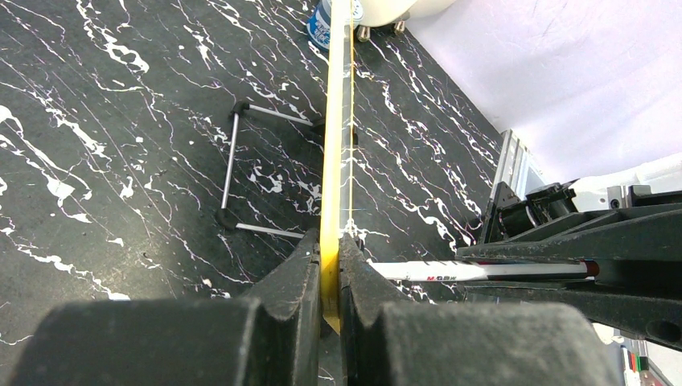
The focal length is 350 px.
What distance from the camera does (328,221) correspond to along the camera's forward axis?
120 millimetres

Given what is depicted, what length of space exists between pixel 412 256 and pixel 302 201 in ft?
0.590

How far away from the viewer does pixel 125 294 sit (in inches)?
11.09

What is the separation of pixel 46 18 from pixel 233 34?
19.4 cm

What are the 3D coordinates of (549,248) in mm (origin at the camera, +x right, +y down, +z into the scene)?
(97, 23, 155)

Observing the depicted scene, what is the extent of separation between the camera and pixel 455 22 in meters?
0.710

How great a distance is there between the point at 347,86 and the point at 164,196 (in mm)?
248

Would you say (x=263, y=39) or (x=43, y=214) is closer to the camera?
(x=43, y=214)

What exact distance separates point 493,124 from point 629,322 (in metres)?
0.764

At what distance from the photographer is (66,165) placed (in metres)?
0.292

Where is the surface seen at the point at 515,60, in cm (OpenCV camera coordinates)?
(37.2, -28.0, 70.9)

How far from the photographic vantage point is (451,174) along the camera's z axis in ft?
2.026

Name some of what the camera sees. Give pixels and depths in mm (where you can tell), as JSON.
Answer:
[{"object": "whiteboard", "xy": [334, 161], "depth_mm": 129}, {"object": "marker", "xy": [482, 271], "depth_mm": 174}, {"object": "wire stand", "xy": [232, 169]}]

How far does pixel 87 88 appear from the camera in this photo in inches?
12.76

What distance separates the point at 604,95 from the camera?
2.237 ft

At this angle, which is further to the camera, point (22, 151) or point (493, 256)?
point (22, 151)

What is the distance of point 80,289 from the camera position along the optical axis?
26.6 centimetres

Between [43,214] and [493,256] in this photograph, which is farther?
[43,214]
